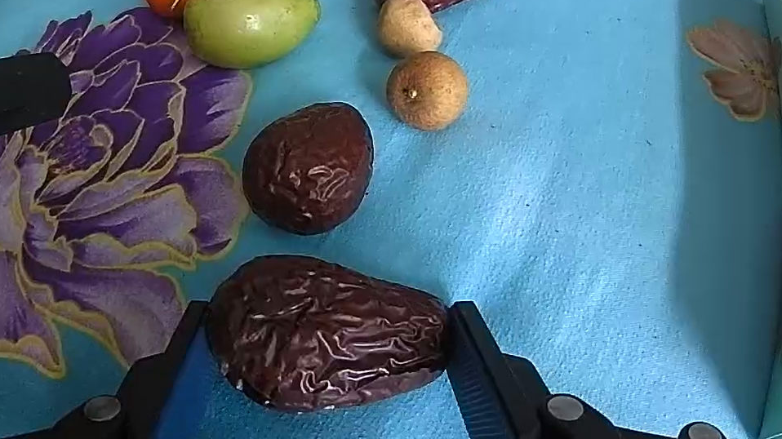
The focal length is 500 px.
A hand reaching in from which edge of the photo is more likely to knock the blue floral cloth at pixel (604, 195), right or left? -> Right
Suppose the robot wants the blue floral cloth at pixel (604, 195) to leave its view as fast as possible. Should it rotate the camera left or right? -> Left
